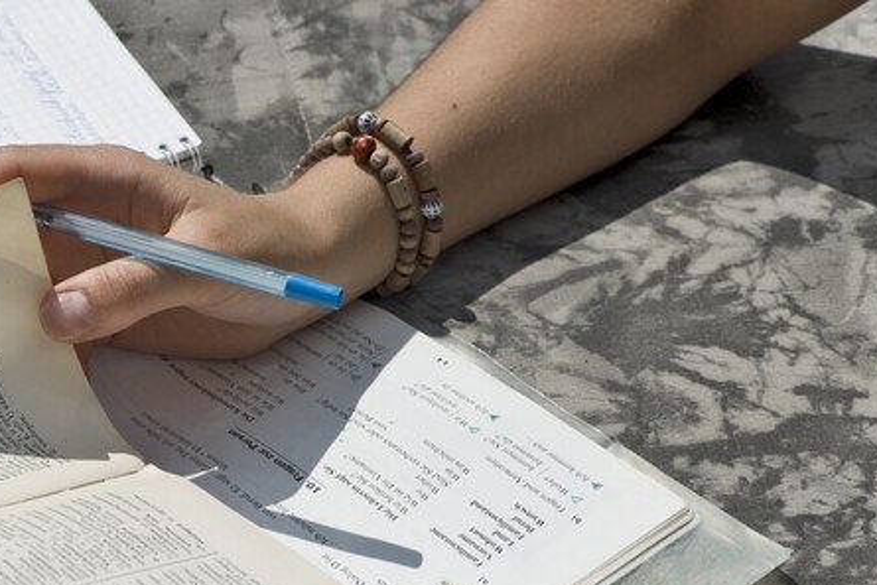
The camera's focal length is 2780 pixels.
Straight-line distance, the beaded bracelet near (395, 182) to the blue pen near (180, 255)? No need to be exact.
approx. 12 centimetres

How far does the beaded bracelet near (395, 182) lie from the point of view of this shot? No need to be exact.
approx. 92 centimetres

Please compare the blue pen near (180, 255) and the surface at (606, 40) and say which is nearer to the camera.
the blue pen near (180, 255)

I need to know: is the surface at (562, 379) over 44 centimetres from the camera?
yes

